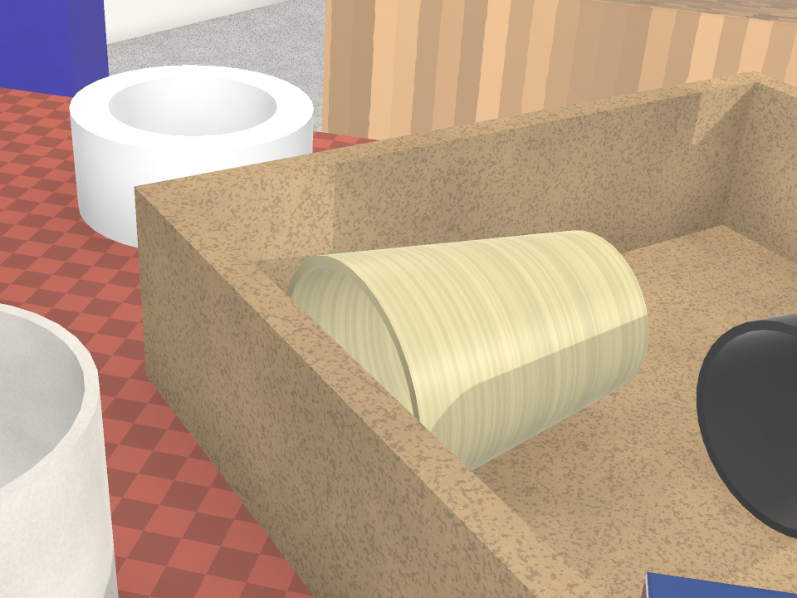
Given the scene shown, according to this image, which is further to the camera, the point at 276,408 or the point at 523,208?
the point at 523,208

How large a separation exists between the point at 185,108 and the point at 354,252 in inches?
9.87

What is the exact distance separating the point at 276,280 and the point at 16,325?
0.15 meters

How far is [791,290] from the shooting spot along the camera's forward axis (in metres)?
0.48

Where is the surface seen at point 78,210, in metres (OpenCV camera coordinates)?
(-0.148, -0.041, 0.511)

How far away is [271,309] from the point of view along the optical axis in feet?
0.99

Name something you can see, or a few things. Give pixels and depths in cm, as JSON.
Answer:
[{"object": "cup", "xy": [485, 330], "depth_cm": 31.2}]

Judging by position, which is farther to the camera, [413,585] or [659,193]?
[659,193]

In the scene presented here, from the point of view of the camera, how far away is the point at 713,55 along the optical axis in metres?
1.67

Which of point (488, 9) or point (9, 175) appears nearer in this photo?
point (9, 175)

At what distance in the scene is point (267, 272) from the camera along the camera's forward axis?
1.294 feet

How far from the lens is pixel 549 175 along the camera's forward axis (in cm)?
45.1

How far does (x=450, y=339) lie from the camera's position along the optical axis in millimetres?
304

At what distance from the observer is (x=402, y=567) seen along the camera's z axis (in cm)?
26.1

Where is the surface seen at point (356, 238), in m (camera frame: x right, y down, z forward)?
(-0.016, -0.022, 0.410)

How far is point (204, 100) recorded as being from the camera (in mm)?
543

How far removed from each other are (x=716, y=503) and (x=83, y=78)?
1178mm

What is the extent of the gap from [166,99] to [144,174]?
8.6cm
